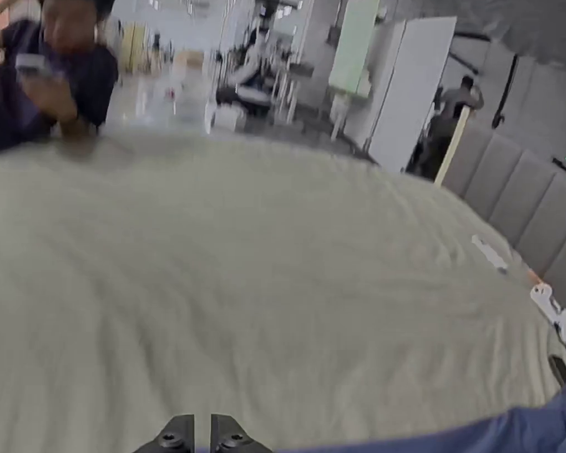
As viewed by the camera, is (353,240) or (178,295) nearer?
(178,295)

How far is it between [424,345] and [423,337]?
10mm

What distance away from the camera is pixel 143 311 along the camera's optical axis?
223 millimetres

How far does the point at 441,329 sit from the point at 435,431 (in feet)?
0.457

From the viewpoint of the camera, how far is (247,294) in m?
0.273

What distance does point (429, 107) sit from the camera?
281.4 centimetres

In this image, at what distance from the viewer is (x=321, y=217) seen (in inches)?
16.73

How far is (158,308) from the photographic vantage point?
0.230m

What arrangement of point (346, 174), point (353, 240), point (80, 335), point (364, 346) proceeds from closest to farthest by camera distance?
point (80, 335) → point (364, 346) → point (353, 240) → point (346, 174)

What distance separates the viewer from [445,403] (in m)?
0.264

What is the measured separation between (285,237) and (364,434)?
0.221 metres

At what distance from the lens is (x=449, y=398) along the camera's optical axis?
0.271 metres

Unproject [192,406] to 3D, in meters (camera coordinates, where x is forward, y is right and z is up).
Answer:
(0.179, -0.055, -0.119)

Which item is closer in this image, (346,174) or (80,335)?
(80,335)

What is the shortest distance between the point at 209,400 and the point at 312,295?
145mm

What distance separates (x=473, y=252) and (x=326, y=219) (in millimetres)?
378

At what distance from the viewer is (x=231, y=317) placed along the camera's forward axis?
0.246 metres

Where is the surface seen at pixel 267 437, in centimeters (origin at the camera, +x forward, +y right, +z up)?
(18.2, -0.4, -14.0)

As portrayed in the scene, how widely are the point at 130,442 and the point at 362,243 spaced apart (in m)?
0.346

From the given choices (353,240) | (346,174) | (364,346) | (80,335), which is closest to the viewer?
(80,335)

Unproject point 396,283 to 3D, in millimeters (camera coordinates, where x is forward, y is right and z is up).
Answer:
(370, 140, -64)

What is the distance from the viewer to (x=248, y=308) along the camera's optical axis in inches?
10.23

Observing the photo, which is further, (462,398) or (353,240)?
(353,240)
